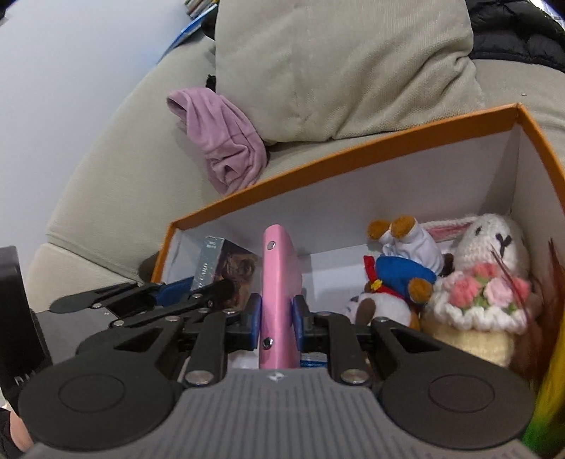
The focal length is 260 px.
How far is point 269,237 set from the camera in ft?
0.47

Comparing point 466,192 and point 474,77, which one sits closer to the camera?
point 466,192

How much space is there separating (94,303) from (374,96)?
322mm

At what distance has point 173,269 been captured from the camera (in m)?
0.23

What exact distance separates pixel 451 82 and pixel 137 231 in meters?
0.45

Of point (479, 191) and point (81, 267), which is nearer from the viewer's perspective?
point (479, 191)

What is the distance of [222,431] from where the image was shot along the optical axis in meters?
0.04

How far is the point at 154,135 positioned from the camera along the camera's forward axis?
1.325ft

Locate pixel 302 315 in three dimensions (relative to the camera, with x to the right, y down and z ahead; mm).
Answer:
(10, 29, 102)

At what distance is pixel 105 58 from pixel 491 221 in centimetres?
97.6

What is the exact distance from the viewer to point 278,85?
1.036 feet

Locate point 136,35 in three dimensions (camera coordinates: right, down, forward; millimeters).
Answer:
(-490, -725, 611)

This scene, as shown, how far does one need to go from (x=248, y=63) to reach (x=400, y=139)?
12.77 inches

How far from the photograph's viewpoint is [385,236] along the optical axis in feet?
0.57

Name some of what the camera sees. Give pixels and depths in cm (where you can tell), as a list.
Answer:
- cushion (335, 63): 25.8 cm
- beige sofa (123, 169): 36.9 cm
- card box (226, 265)
- pink case (279, 296): 12.6 cm
- purple cloth (226, 145): 35.5 cm

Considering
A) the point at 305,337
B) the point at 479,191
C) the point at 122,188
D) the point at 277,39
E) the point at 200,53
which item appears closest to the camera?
the point at 305,337

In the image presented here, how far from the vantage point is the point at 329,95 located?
28.2 centimetres

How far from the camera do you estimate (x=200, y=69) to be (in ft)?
1.61
